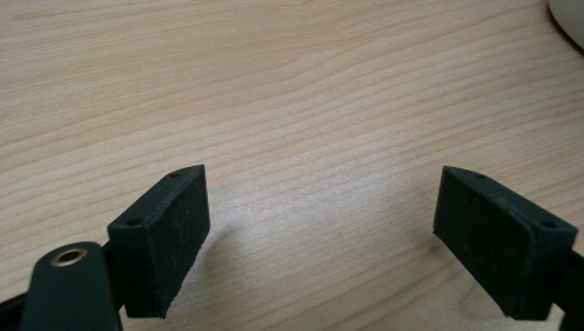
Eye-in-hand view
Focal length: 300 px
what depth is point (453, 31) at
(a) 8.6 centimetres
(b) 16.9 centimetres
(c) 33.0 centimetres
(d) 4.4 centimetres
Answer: b
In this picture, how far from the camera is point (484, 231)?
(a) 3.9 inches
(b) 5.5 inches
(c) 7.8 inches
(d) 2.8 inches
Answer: d
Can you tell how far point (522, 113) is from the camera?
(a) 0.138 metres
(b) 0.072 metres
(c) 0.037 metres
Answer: a
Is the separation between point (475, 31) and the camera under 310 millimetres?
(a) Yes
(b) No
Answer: a
